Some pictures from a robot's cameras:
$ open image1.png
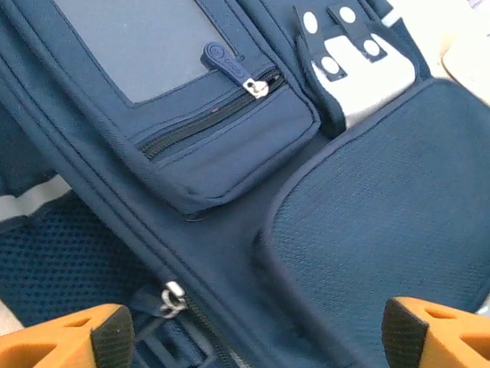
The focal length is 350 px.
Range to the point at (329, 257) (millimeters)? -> 158 millimeters.
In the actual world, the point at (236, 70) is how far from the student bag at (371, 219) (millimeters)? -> 113 millimeters.
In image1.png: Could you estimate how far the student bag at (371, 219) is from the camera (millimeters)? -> 180 millimeters.
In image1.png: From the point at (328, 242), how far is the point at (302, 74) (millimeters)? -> 126 millimeters.
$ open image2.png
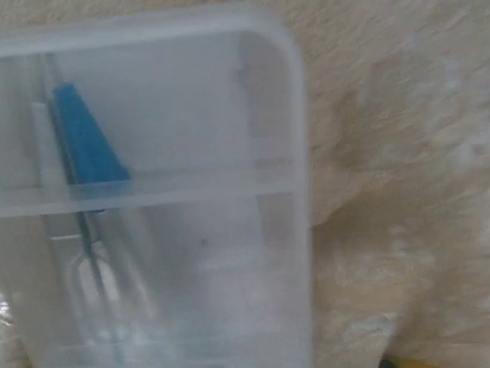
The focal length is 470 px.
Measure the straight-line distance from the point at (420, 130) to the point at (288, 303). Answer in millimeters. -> 33 millimeters.
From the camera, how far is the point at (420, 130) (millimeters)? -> 69 millimeters.
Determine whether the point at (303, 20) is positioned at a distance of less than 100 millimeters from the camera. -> Yes.
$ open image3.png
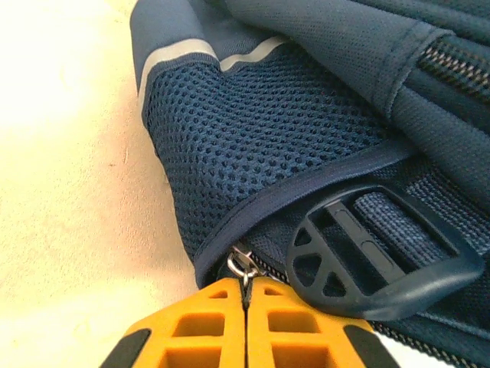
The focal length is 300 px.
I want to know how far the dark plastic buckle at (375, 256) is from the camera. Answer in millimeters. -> 69 millimeters.
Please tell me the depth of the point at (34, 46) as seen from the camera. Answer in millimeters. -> 192 millimeters.
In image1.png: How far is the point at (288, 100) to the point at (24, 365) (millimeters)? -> 185 millimeters.
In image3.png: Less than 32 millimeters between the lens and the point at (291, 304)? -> No.
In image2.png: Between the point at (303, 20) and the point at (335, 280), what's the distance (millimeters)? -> 42 millimeters.
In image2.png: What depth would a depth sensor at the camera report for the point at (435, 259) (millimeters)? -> 79 millimeters.
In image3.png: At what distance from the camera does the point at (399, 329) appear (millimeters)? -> 71 millimeters.
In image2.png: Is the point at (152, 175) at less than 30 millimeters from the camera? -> No.
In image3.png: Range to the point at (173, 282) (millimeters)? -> 178 millimeters.
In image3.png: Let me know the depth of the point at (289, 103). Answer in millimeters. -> 107 millimeters.
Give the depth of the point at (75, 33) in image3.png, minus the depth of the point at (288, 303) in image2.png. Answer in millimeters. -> 132 millimeters.
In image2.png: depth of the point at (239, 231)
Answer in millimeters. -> 69 millimeters.
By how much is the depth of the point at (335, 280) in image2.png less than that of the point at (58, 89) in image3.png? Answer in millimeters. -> 108 millimeters.
